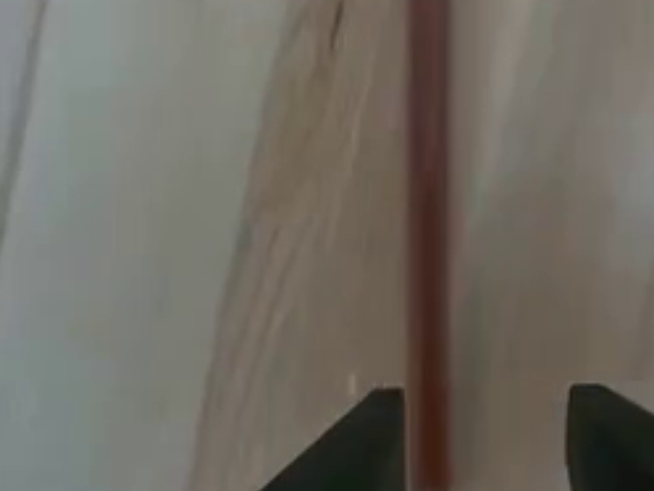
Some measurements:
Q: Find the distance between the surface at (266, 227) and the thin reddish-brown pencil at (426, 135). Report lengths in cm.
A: About 3.4 centimeters.
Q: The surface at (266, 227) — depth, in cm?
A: About 16.0 centimeters.
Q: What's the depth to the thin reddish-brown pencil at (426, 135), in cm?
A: About 15.5 centimeters.
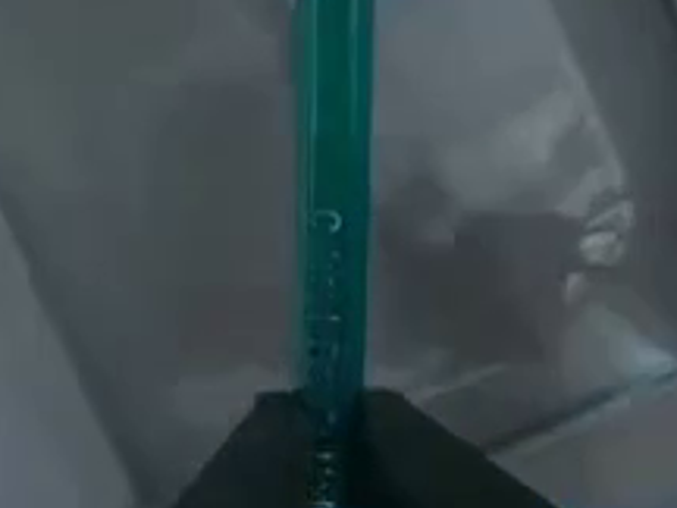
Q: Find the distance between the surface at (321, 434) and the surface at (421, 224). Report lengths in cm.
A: About 8.5 centimeters.
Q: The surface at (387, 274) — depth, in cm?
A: About 17.7 centimeters.
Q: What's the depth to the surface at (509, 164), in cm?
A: About 17.6 centimeters.
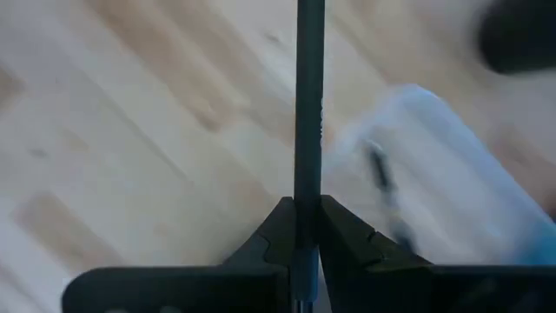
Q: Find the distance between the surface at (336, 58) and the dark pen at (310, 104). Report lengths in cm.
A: About 18.4 centimeters.
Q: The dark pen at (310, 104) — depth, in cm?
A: About 9.9 centimeters.
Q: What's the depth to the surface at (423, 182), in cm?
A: About 26.6 centimeters.
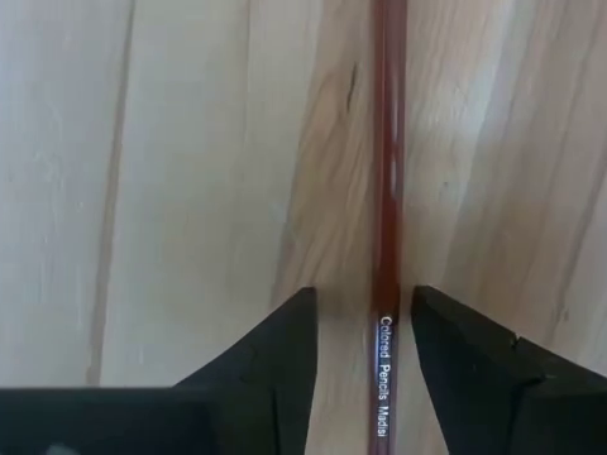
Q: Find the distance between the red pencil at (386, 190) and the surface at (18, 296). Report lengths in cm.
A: About 9.5 centimeters.
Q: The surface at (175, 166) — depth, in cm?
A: About 9.8 centimeters.
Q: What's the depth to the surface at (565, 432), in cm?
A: About 4.7 centimeters.
